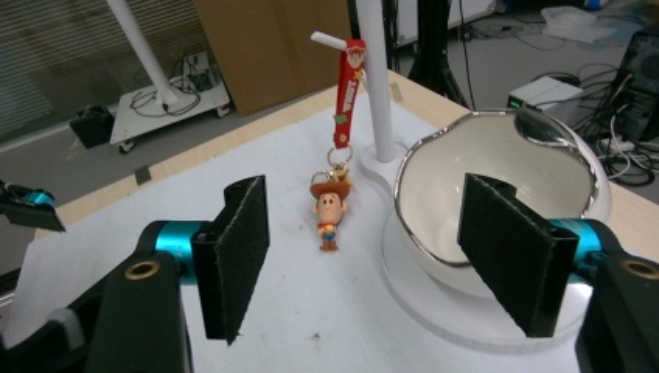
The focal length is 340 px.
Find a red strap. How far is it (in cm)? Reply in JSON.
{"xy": [353, 56], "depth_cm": 29.3}
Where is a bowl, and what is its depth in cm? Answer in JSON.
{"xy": [523, 149], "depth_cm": 24.4}
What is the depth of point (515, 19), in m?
2.241
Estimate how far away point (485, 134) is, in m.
0.261
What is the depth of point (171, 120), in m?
1.876
